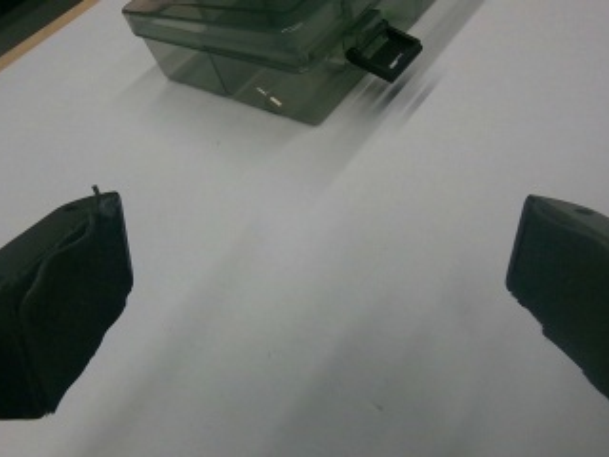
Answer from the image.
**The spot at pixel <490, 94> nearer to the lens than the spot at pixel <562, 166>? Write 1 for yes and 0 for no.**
0

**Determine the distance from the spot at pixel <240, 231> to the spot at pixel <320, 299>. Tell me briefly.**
Best guess: 4.9 centimeters.

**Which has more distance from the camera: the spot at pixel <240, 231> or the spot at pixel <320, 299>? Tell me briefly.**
That's the spot at pixel <240, 231>.

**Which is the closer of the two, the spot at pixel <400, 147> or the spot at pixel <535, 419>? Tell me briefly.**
It looks like the spot at pixel <535, 419> is nearer.

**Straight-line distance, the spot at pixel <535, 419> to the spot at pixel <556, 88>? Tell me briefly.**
approx 13.9 centimeters

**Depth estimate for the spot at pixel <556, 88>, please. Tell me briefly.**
Roughly 18.1 centimeters.

